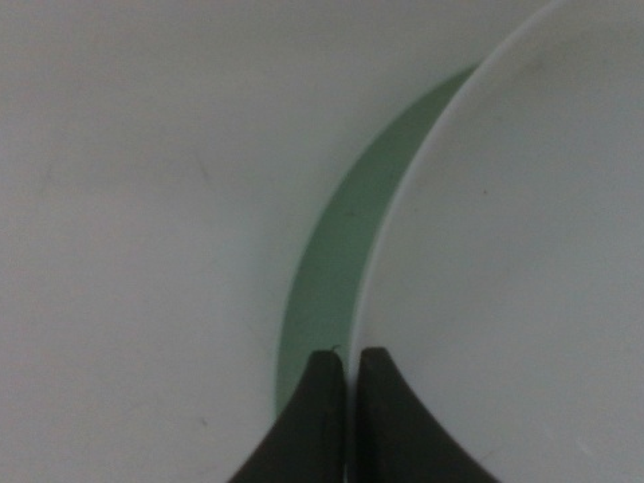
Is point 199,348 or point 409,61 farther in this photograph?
point 409,61

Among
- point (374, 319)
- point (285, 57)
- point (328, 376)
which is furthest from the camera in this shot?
point (285, 57)

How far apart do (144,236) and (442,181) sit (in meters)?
0.077

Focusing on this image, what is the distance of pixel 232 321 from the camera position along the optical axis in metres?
0.164

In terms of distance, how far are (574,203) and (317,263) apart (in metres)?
0.070

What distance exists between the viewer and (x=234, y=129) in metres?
0.165

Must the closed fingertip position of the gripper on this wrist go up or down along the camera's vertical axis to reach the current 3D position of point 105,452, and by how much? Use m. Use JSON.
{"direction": "down", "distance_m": 0.022}

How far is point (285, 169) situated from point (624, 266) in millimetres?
93

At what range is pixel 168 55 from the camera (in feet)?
0.525

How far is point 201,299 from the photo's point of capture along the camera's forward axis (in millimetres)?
162

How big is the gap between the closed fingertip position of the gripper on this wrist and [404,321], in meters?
0.033

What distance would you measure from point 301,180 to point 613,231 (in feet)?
0.273

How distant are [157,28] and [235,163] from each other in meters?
0.040

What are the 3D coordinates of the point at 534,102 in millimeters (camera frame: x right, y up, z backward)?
(54, 35, -153)

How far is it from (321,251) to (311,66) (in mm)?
53

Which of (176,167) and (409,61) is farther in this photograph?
(409,61)

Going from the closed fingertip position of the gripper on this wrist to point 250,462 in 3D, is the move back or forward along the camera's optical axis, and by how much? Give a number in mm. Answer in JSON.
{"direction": "back", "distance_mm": 40}

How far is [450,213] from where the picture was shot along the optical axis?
14.9cm

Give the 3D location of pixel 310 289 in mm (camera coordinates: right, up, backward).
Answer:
(-3, -13, -172)

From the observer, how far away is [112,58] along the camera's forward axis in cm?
15.5

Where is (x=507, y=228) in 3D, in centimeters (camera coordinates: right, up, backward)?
(4.6, 0.3, -15.0)

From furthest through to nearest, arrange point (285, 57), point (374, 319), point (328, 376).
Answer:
point (285, 57)
point (374, 319)
point (328, 376)

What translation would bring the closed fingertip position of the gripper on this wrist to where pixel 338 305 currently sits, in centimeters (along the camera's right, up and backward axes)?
(-0.1, 1.3, -5.4)

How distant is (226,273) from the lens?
0.164m

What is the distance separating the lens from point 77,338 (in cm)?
15.3

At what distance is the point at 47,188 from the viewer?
0.151 m

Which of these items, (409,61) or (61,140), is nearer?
(61,140)
